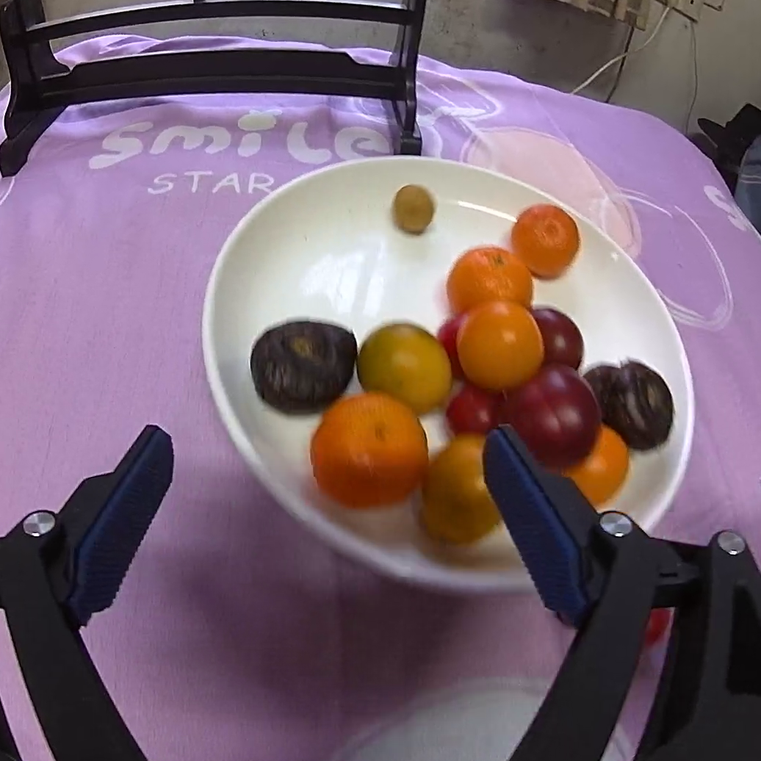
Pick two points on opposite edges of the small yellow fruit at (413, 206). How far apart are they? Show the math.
True span ≈ 2.9 cm
Opposite edges: (407, 232), (419, 186)
Span in pixels = √((419 - 407)² + (232 - 186)²) = 48 px
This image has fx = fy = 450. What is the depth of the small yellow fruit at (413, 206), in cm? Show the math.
Depth = focal length · true span / span in pixels = 450 · 2.9 / 48 = 27.2 cm
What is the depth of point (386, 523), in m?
0.155
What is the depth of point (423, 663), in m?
0.133
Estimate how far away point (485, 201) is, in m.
0.280
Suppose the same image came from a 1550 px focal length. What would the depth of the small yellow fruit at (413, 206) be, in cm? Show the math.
Depth = focal length · true span / span in pixels = 1550 · 2.9 / 48 = 93.6 cm
